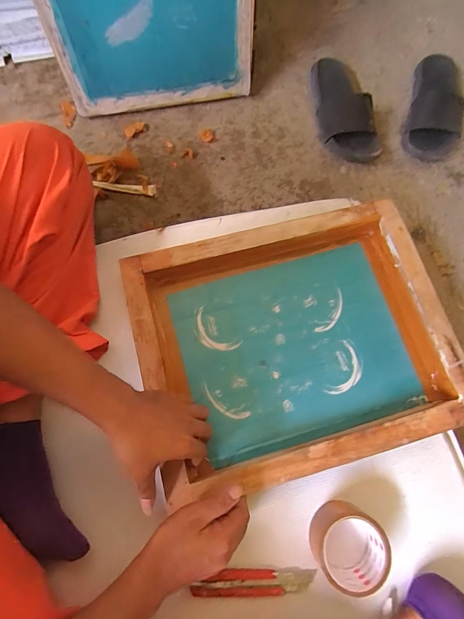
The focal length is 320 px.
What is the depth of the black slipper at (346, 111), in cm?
68.4
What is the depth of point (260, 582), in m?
0.42
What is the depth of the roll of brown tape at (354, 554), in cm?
42.2
